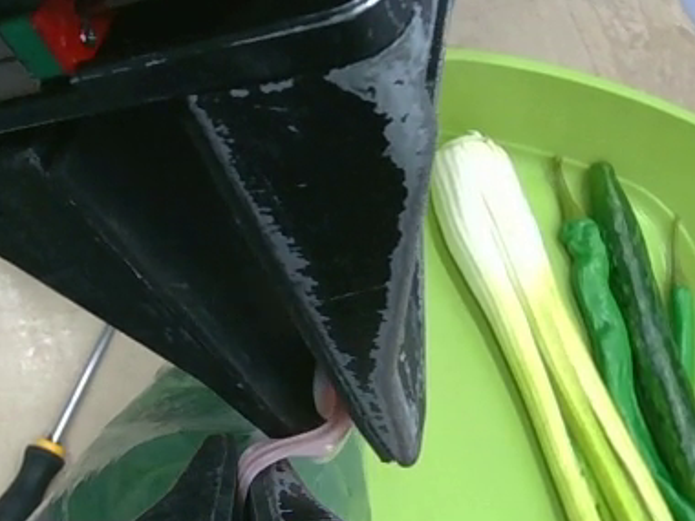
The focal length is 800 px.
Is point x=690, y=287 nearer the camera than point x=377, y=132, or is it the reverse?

point x=377, y=132

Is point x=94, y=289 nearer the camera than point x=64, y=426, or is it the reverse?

point x=94, y=289

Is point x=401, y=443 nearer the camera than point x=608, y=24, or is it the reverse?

point x=401, y=443

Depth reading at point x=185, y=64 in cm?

roughly 6.9 centimeters

